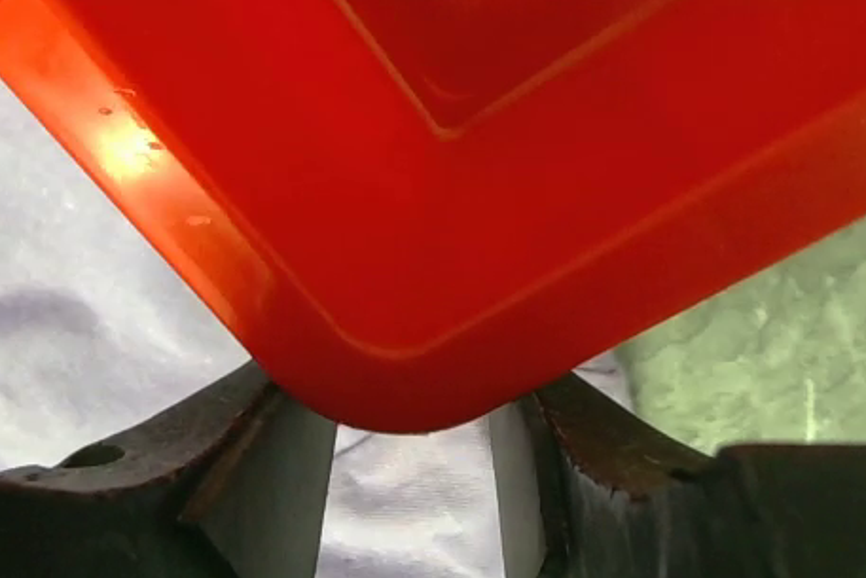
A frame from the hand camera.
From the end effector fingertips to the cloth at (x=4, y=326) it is eleven centimetres.
